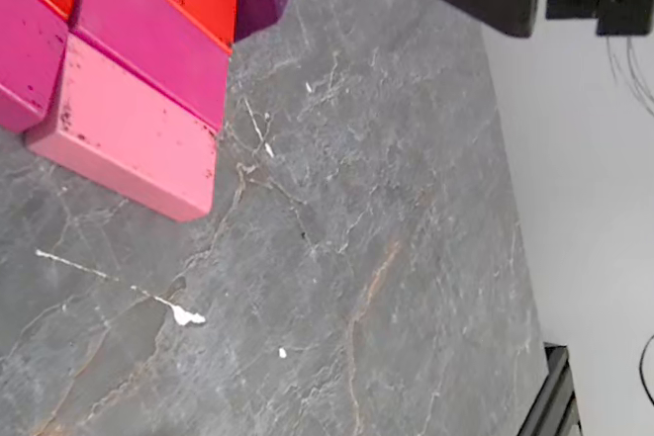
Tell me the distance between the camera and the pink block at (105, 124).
That's 7.2 inches.
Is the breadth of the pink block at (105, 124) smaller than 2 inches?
Yes.
